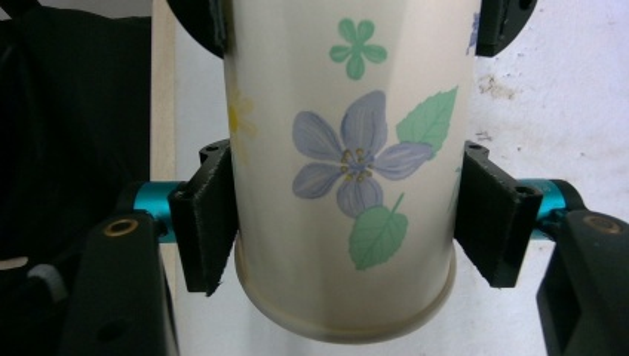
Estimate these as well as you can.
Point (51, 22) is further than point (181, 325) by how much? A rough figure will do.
133 mm

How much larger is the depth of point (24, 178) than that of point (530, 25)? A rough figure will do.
42 mm

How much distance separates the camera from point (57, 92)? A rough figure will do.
258 mm

